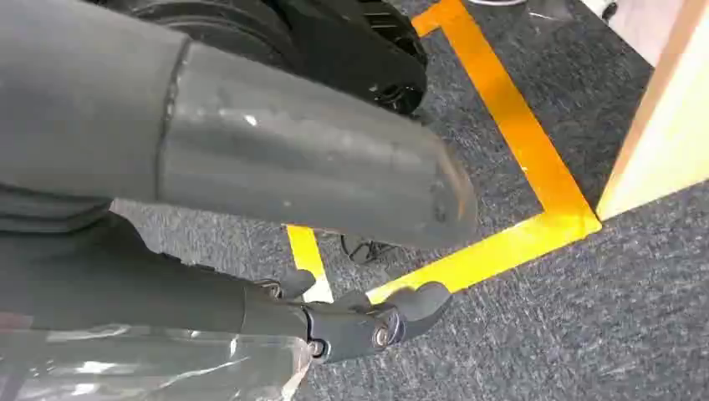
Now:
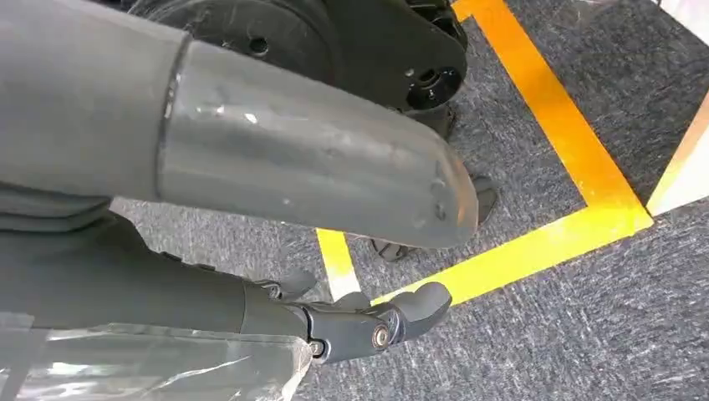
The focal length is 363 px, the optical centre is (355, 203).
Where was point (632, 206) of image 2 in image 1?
[583, 211]
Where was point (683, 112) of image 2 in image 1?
[628, 124]
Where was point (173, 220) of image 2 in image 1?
[142, 223]
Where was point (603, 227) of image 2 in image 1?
[558, 231]
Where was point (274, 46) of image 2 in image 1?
hidden
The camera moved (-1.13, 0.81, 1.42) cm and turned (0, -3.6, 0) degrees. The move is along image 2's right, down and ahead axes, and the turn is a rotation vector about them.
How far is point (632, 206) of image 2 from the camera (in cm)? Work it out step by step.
Same point in image 1: (583, 211)
Lens distortion: small
Without the rotation = (583, 211) rotated by (0, 3.6, 0) degrees = (616, 211)
Shift in x = 616 − 632 = -16 px
Pixels from centre = 616 − 355 = 261 px
Depth = (focal length × move right − pixels from centre × move ahead) ÷ shift = (363 × (-1.13) − 261 × 1.42) ÷ (-16) = (-410.19 − 370.62) ÷ (-16) = -780.81 ÷ (-16) = 48.8 cm
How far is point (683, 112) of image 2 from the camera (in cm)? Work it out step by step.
Same point in image 1: (628, 124)
Lens distortion: small
Without the rotation = (628, 124) rotated by (0, 3.6, 0) degrees = (666, 120)
Shift in x = 666 − 683 = -17 px
Pixels from centre = 666 − 355 = 311 px
Depth = (focal length × move right − pixels from centre × move ahead) ÷ shift = (363 × (-1.13) − 311 × 1.42) ÷ (-17) = (-410.19 − 441.62) ÷ (-17) = -851.81 ÷ (-17) = 50.1 cm
